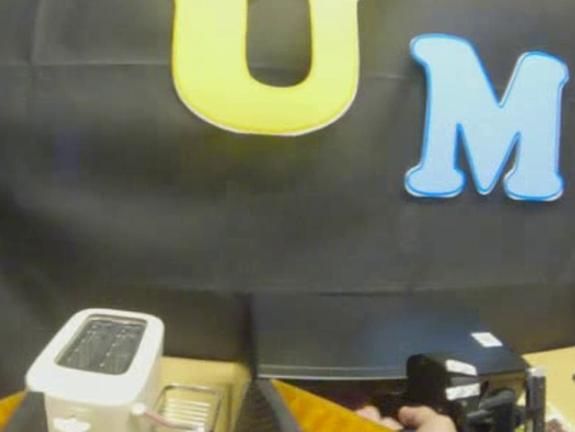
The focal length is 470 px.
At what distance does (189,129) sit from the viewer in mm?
703

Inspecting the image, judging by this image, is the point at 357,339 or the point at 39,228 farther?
the point at 39,228

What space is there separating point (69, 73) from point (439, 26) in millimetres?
662

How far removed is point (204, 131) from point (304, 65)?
0.211m

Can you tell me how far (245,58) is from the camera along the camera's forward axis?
70.7 centimetres

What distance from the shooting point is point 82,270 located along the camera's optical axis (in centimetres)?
72.7

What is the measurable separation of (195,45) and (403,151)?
1.305 feet

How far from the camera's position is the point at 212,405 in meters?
0.611

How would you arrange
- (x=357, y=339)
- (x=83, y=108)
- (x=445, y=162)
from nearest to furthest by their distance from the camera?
1. (x=357, y=339)
2. (x=83, y=108)
3. (x=445, y=162)

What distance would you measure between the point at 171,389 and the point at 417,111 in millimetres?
646

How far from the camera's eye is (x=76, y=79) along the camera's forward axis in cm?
66.3

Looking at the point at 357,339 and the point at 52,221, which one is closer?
the point at 357,339

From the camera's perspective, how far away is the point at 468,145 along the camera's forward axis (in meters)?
0.784

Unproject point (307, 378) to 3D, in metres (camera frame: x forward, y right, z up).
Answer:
(0.444, 0.030, -0.184)

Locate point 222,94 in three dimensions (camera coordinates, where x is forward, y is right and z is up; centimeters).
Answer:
(70.1, -9.6, 21.9)

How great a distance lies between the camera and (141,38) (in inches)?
26.45

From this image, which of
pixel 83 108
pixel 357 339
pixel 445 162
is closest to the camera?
pixel 357 339

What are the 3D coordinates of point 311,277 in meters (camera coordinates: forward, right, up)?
(0.783, 0.045, -0.118)

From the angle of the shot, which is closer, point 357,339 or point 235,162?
point 357,339

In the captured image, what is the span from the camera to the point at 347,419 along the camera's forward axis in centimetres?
12.7

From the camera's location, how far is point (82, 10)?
0.648m

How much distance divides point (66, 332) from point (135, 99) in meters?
0.423

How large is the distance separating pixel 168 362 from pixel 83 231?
12.11 inches
